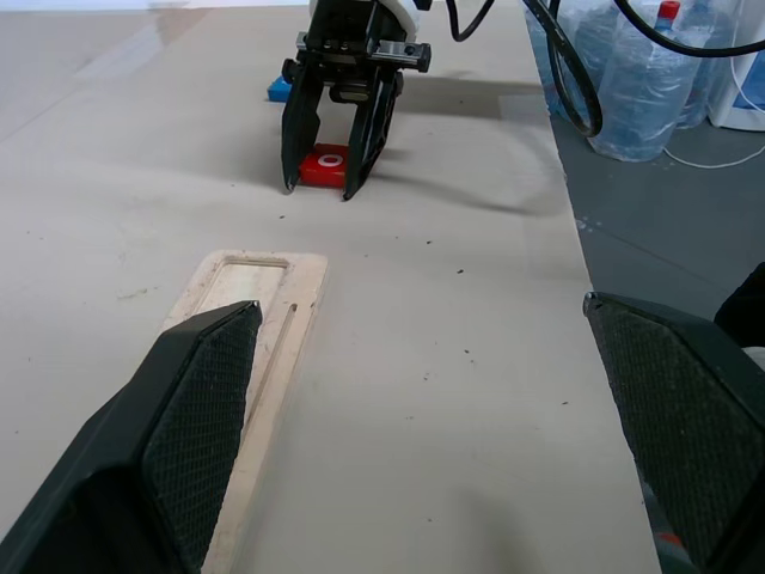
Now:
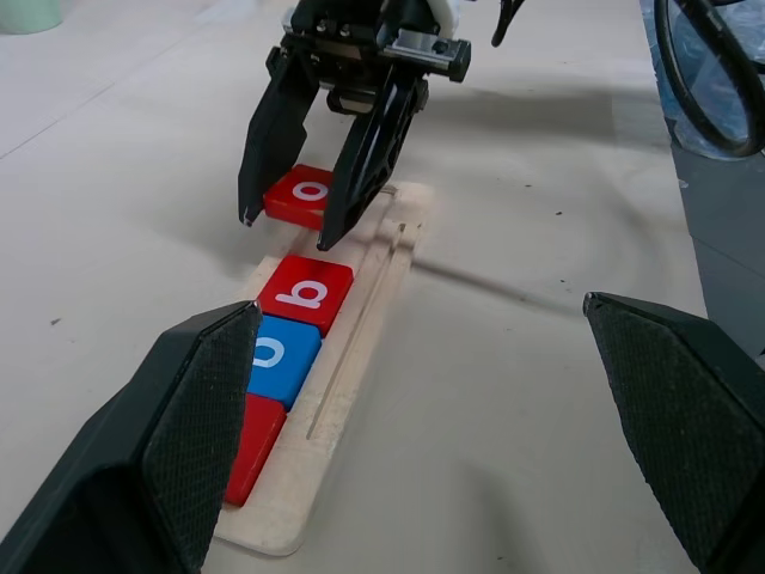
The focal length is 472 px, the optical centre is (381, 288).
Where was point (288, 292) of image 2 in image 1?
hidden
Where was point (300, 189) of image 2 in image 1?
moved
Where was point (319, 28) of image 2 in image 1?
moved
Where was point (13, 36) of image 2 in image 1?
out of view
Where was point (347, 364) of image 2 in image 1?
hidden
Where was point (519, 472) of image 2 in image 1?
[409, 538]
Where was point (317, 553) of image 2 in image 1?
out of view
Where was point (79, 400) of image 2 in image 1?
out of view
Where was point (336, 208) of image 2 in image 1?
moved
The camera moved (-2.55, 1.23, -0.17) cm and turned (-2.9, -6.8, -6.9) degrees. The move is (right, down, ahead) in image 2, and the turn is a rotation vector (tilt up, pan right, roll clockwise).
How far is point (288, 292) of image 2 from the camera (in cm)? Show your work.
Match in image 1: hidden, so can't triangulate
Estimated depth ≈ 18.9 cm
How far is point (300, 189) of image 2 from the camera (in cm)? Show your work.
Match in image 1: it moved, so can't triangulate
Estimated depth ≈ 19.8 cm
